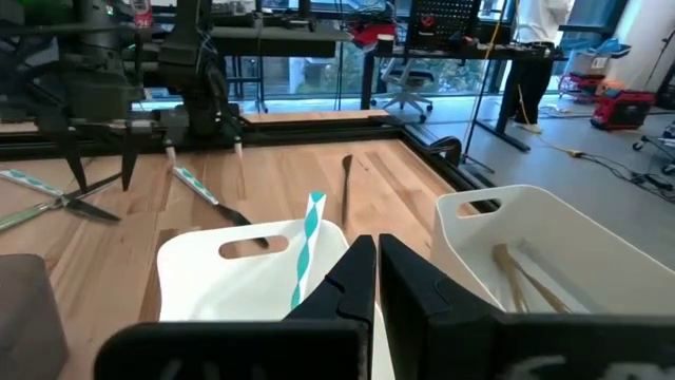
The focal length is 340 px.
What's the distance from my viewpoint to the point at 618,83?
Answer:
412 cm
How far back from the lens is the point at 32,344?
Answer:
23 cm
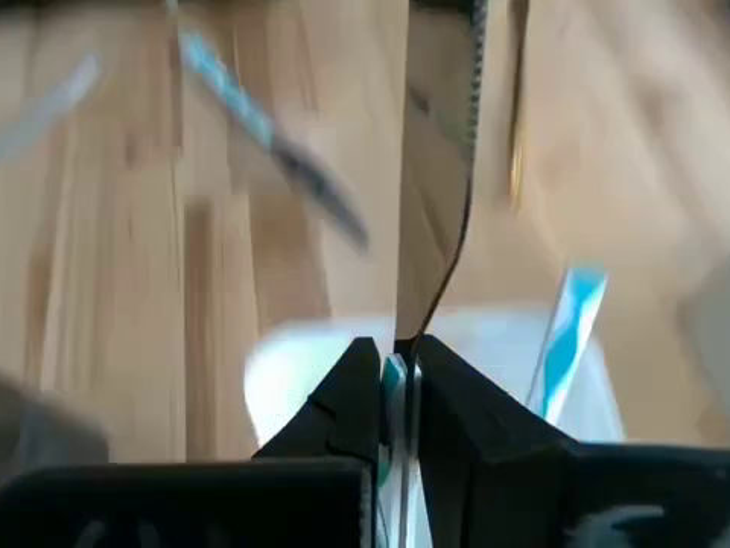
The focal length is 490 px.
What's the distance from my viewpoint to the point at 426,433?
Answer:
8 cm
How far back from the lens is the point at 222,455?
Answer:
26 cm
